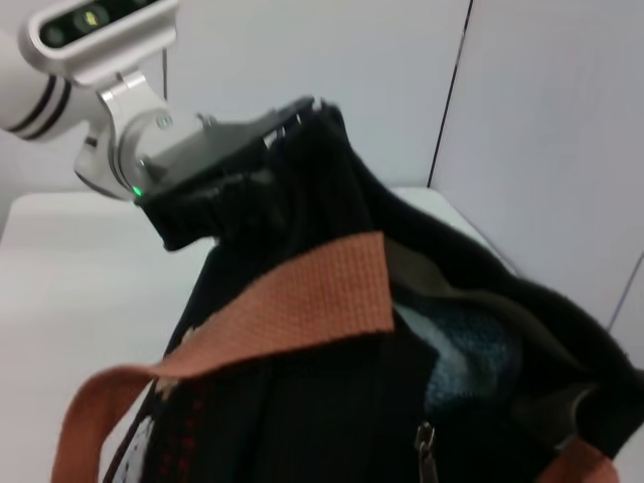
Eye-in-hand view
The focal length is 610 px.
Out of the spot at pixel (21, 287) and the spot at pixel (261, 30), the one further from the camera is the spot at pixel (261, 30).
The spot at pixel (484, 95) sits 81.0 cm from the camera.
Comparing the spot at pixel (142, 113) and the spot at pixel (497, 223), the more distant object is the spot at pixel (497, 223).
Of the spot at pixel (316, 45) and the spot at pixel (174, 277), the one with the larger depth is the spot at pixel (316, 45).
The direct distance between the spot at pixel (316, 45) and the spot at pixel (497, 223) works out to 33.1 cm.
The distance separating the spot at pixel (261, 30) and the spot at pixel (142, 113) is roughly 46.1 cm.
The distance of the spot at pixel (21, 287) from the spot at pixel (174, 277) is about 14.8 cm.
